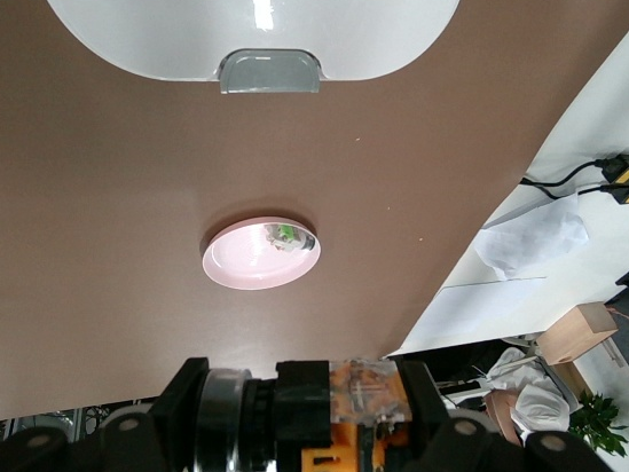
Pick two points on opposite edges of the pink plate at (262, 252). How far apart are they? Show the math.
Physical size ≈ 17.8 cm
Edge pixels: (204, 253), (319, 253)
Size in the image = 319 − 204 = 115 px
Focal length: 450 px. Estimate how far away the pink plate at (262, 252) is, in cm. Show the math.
Depth = focal length × physical size ÷ size in the image = 450 × 17.8 ÷ 115 = 69.7 cm
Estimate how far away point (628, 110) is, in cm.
64.1
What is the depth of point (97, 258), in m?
0.63
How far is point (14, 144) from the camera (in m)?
0.46
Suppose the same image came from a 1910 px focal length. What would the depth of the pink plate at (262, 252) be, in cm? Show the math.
Depth = focal length × physical size ÷ size in the image = 1910 × 17.8 ÷ 115 = 295.6 cm
